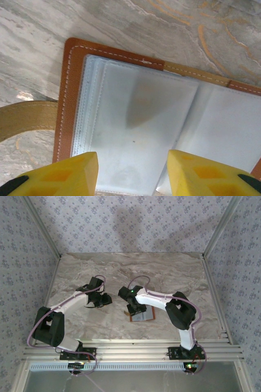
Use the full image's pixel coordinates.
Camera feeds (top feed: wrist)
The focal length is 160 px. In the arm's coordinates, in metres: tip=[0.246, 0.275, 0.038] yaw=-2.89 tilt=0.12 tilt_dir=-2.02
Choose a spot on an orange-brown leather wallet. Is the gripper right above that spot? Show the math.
Orange-brown leather wallet: at (69, 94)
Where the gripper would land: (131, 146)
Gap right in the picture ≈ -0.036 m
Gap up in the picture ≈ 0.035 m
Picture right, in the arm's axes = (cos(yaw), sin(yaw)) = (cos(-2.89), sin(-2.89)) = (-0.969, -0.249)
Picture up, in the arm's axes = (-sin(yaw), cos(yaw)) = (0.249, -0.969)
Move = gap right × picture right + gap up × picture up = -0.036 × (-0.969, -0.249) + 0.035 × (0.249, -0.969) = (0.044, -0.025) m
Goal = tip + move = (0.246, 0.275) + (0.044, -0.025) = (0.290, 0.250) m
Distance to move = √(0.044² + (-0.025)²) = 0.051 m
Lined up (within 0.02 m)? 0.051 ≥ 0.02, so no
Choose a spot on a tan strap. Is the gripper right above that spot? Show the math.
Tan strap: at (24, 119)
Where the gripper would land: (131, 146)
Gap right in the picture ≈ -0.066 m
Gap up in the picture ≈ 0.019 m
Picture right, in the arm's axes = (cos(yaw), sin(yaw)) = (cos(-2.89), sin(-2.89)) = (-0.969, -0.249)
Picture up, in the arm's axes = (-sin(yaw), cos(yaw)) = (0.249, -0.969)
Move = gap right × picture right + gap up × picture up = -0.066 × (-0.969, -0.249) + 0.019 × (0.249, -0.969) = (0.069, -0.002) m
Goal = tip + move = (0.246, 0.275) + (0.069, -0.002) = (0.315, 0.273) m
Distance to move = √(0.069² + (-0.002)²) = 0.069 m
Lined up (within 0.02 m)? 0.069 ≥ 0.02, so no
